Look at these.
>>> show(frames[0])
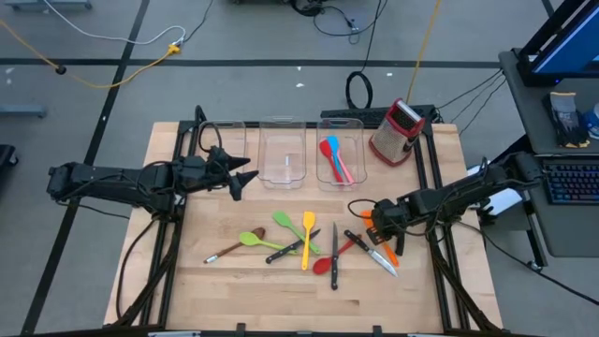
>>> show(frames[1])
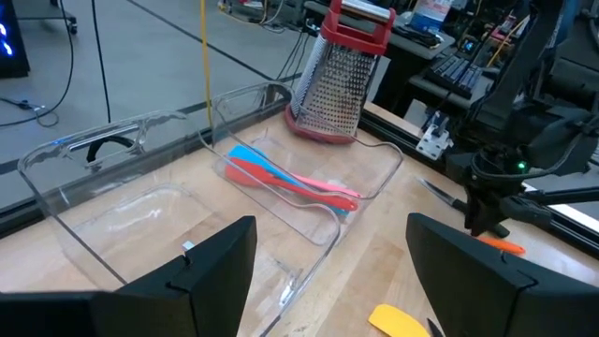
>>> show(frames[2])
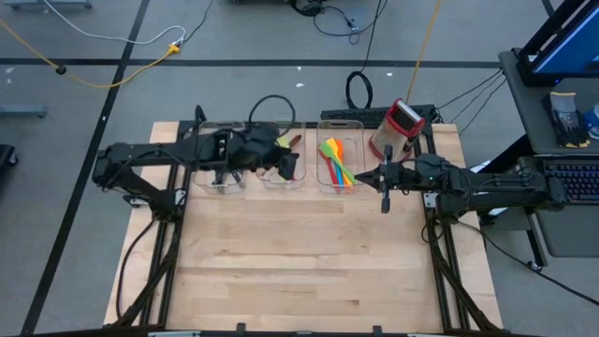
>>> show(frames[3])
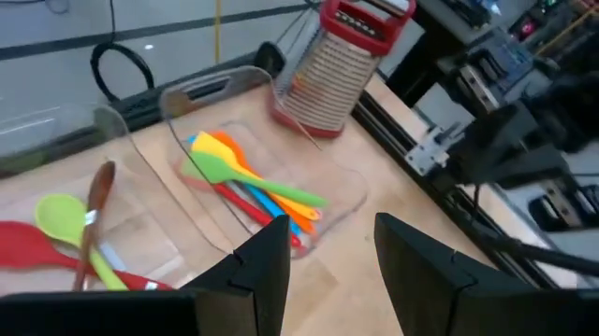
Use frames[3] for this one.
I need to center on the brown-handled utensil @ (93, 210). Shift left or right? left
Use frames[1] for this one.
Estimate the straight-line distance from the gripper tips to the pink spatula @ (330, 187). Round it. approx. 15in
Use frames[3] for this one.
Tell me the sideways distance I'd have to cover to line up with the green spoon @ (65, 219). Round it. left by 10in
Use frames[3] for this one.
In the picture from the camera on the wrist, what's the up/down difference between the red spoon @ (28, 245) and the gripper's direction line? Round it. down by 5in
